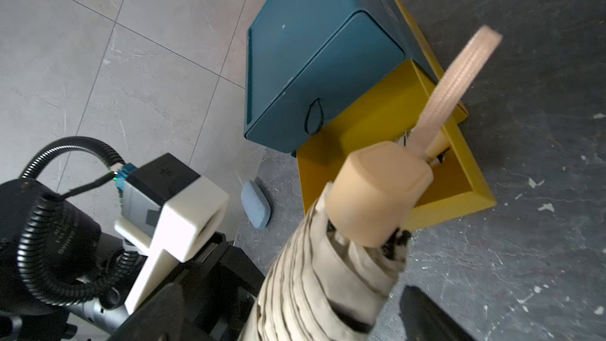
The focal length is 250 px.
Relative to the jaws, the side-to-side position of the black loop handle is twenty-three millimetres to the right.
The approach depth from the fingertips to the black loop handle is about one hundred seventy-seven millimetres.
